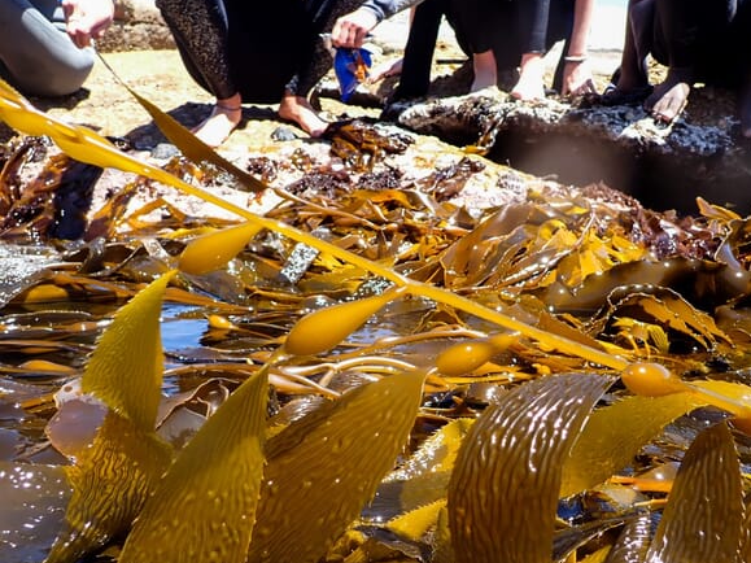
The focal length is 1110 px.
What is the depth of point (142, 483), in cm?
141.5
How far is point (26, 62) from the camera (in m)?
3.275
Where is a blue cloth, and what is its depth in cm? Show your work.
Pixel: (350, 69)
Edges: (343, 101), (357, 48)
Apparent size = √((357 − 343)² + (101 − 48)²) = 55 px
True size ≈ 17.0 cm
Distance = focal length × true size ÷ apparent size = 1110 × 17.0 ÷ 55 = 343.1 cm
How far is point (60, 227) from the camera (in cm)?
249.3
